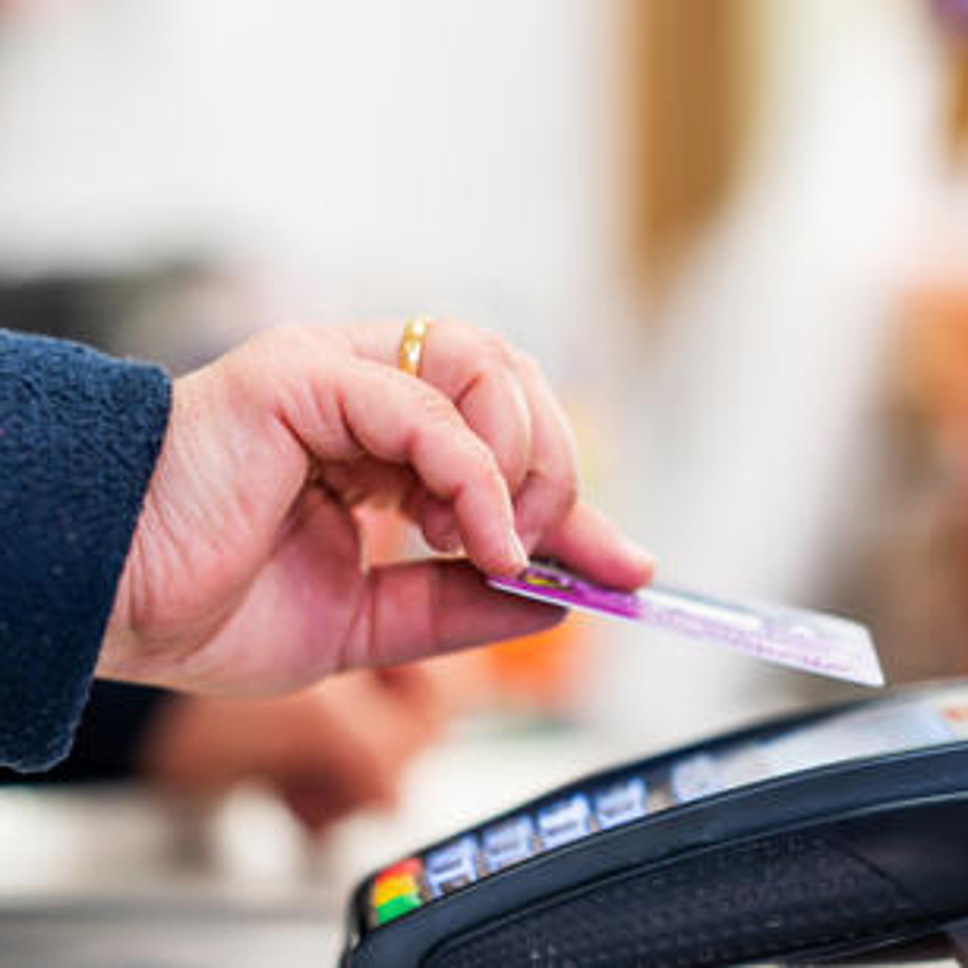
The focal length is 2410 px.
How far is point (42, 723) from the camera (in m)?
0.478
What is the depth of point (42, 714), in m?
0.476
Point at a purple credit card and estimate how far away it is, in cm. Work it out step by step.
Location: (717, 622)
Opposite edges: (490, 578), (881, 666)
Size in the image = √((881 - 490)² + (666 - 578)²) = 401 px
True size ≈ 8.6 cm
Distance from the camera = focal length · true size / size in the image = 2410 · 8.6 / 401 = 51.7 cm
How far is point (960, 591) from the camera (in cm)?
105.8
